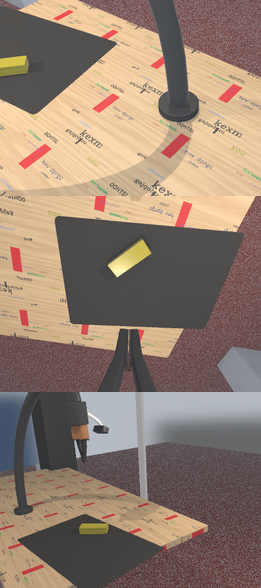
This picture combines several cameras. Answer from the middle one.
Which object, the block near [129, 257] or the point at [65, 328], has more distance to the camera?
That would be the point at [65, 328].

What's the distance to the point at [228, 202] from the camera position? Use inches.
Its depth is about 13 inches.

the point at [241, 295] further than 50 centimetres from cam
yes

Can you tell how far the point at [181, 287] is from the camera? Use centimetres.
That's 44 centimetres.

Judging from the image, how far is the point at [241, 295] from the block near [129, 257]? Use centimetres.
Straight line: 127 centimetres.

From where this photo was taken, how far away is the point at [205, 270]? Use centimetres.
Looks like 41 centimetres.

